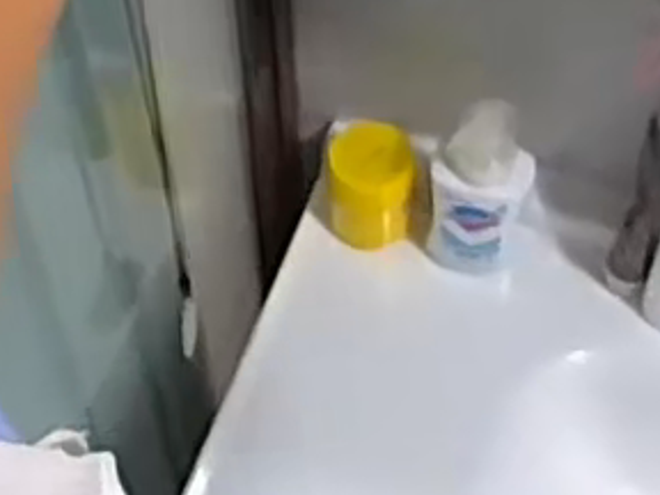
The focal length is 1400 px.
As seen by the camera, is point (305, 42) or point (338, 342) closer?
point (338, 342)

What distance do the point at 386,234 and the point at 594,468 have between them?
22.7cm

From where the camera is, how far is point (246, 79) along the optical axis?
950mm

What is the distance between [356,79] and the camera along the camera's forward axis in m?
1.07

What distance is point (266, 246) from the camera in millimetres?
1081

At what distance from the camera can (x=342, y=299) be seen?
99.6 centimetres

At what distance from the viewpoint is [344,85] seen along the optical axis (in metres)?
1.08

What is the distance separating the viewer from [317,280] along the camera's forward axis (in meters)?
1.00

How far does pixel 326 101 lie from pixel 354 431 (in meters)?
0.29

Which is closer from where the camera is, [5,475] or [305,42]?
[5,475]

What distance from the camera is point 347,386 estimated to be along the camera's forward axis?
95.8cm

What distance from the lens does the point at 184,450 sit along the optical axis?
39.32 inches

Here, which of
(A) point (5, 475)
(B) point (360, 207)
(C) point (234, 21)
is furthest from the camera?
(B) point (360, 207)

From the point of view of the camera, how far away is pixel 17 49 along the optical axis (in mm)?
264

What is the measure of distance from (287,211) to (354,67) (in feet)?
0.40

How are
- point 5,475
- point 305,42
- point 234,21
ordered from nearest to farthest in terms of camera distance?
point 5,475
point 234,21
point 305,42

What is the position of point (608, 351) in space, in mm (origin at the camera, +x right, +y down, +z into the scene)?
(186, 70, 931)

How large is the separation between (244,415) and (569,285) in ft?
0.81

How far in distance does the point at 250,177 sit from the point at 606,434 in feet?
1.02

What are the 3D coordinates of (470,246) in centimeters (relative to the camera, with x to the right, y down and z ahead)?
(9.8, -0.1, 96.9)

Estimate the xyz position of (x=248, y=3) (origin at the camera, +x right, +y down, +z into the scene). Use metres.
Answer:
(-0.053, -0.158, 0.908)

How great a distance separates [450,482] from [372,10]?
35.2 cm

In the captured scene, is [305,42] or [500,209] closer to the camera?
[500,209]
